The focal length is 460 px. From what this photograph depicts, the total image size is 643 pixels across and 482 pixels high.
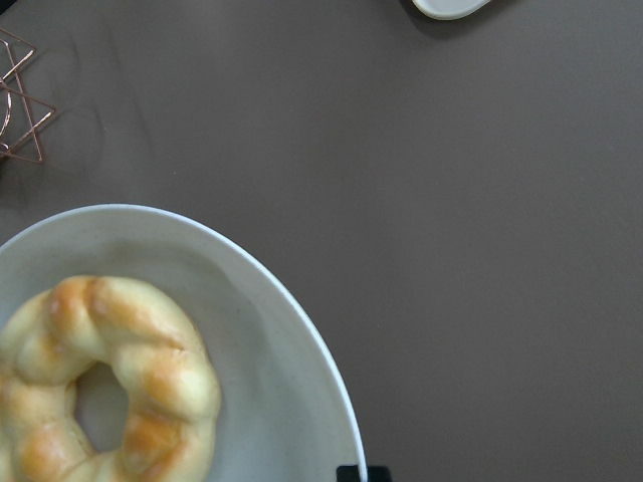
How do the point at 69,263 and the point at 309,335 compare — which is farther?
the point at 69,263

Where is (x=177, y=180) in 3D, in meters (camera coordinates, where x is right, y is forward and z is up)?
(-0.139, 0.444, 0.057)

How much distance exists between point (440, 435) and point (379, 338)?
0.080 m

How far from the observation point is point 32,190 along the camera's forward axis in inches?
20.43

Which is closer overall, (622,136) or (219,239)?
(219,239)

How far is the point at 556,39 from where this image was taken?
331 mm

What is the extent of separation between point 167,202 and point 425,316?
10.39 inches

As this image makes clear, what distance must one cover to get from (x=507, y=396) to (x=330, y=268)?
15.9 cm

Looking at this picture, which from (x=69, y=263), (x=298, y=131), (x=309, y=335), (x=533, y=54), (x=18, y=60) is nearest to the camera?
(x=309, y=335)

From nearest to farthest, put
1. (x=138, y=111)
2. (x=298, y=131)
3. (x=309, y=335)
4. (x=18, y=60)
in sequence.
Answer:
(x=309, y=335), (x=298, y=131), (x=138, y=111), (x=18, y=60)

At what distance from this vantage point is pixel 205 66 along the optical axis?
0.444 meters

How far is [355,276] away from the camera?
37.0 centimetres

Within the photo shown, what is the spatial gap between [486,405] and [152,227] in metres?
0.260

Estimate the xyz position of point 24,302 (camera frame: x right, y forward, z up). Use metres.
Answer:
(-0.131, 0.204, -0.028)

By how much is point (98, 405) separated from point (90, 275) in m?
0.054

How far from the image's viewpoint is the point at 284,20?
416mm

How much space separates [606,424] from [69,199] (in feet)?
1.707

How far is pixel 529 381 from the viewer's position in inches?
12.50

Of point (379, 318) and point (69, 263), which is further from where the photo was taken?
point (379, 318)

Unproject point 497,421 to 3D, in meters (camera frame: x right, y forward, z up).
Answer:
(0.122, 0.322, -0.126)

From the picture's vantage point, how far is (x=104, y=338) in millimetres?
179

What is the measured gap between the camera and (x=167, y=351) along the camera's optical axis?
17.1cm

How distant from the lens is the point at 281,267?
0.395 metres
